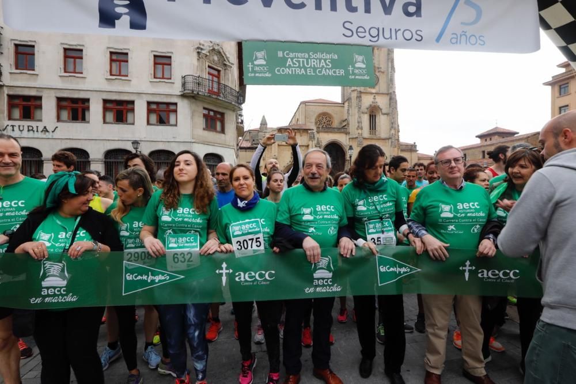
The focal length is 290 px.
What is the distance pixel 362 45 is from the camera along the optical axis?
263 centimetres

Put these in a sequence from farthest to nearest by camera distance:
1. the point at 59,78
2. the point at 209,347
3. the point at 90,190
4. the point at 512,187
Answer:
the point at 59,78 > the point at 209,347 > the point at 512,187 > the point at 90,190

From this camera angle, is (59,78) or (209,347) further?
(59,78)

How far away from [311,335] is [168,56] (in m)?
21.8

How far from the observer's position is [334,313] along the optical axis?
4.77 m

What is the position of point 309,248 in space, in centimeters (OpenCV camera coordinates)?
(19, 52, 265)

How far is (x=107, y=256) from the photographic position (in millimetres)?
2639

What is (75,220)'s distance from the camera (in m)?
2.59

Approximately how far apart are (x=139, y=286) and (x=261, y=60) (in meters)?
2.35

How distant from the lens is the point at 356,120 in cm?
5244

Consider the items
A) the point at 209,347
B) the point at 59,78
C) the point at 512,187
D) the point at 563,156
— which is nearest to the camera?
the point at 563,156

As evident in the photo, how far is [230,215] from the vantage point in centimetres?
295

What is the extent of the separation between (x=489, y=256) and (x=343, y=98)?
2482 inches

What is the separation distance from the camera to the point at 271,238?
2.96 metres

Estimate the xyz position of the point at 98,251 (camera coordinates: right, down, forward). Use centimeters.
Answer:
(-168, 53, 259)

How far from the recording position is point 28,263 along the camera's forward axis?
98.2 inches

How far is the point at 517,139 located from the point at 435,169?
46471 millimetres

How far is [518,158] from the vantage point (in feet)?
10.1

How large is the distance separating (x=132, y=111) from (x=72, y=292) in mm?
20422

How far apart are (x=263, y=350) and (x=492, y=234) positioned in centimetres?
291

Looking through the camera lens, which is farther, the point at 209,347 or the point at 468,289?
the point at 209,347

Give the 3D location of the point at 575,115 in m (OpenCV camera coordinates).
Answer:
(1.66, -0.44, 1.69)

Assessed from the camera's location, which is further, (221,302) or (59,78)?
(59,78)
